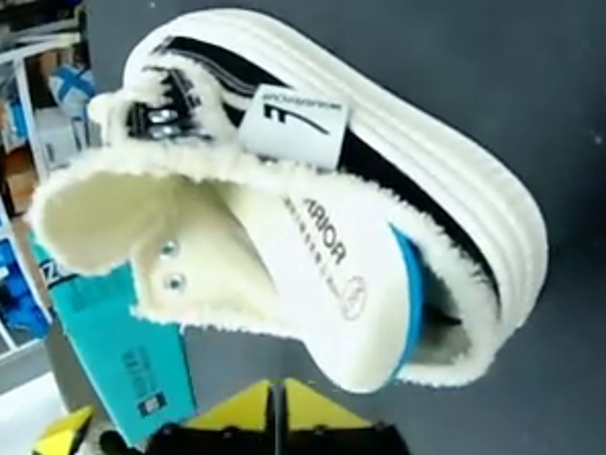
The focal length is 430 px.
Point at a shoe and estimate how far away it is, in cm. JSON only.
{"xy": [398, 260], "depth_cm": 11.9}
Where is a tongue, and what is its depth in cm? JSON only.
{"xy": [345, 270], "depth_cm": 13.7}
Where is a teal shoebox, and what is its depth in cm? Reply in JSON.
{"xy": [135, 366], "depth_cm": 56.0}
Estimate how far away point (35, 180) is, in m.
2.60
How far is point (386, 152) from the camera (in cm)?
13.7
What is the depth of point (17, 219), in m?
2.66
